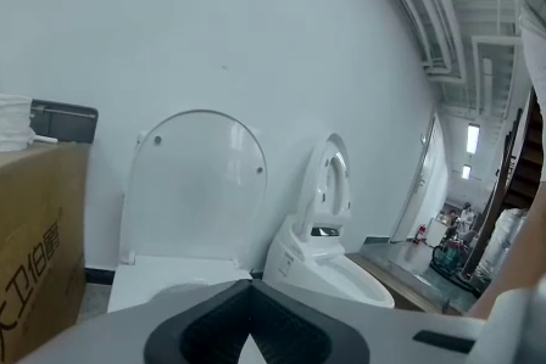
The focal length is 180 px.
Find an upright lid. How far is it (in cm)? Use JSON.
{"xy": [196, 186], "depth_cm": 44.3}
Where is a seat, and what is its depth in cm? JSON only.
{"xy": [150, 276], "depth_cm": 36.7}
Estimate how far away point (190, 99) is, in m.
0.64
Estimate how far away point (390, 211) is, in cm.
186.1
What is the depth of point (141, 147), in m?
0.36
